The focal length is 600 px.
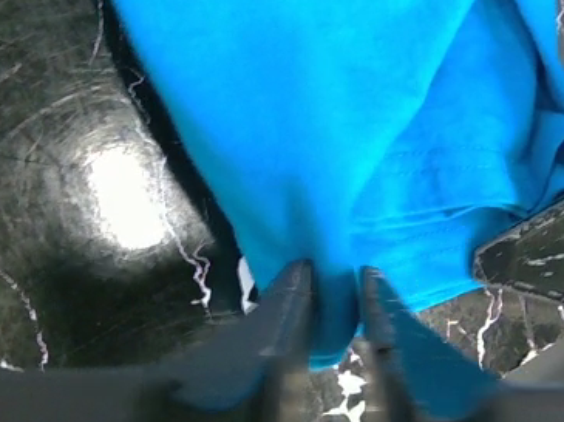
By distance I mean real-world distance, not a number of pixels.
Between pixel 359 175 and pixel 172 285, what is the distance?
61 millimetres

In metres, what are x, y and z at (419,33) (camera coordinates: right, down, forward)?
(0.043, -0.056, 0.186)

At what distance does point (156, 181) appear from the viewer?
0.172 m

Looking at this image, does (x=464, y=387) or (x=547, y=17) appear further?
(x=547, y=17)

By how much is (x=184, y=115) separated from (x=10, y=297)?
0.063 meters

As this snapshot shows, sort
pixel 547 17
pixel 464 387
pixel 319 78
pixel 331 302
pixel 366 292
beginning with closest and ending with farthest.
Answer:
pixel 464 387
pixel 366 292
pixel 331 302
pixel 319 78
pixel 547 17

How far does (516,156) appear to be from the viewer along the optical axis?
189 millimetres

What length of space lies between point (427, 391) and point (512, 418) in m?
0.035

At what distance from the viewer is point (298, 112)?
0.165 metres

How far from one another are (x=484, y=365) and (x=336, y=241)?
10.6 cm

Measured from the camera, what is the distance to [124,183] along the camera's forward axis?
168 millimetres

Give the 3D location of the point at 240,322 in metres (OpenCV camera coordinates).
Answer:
(-0.007, 0.019, 0.104)

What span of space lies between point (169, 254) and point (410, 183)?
0.074 metres

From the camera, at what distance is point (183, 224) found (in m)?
0.175

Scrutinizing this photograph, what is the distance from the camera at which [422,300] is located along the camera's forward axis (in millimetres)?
186

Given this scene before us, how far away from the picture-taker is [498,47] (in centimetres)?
20.2

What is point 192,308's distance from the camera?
0.177 metres

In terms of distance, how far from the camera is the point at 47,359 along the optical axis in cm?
16.2

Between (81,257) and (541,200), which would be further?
(541,200)

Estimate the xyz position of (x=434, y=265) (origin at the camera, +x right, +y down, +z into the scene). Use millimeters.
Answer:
(48, 17, 187)

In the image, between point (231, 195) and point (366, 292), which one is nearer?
point (366, 292)

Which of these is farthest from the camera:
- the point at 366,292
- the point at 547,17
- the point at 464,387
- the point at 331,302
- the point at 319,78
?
the point at 547,17

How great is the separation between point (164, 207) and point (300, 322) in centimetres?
6.8
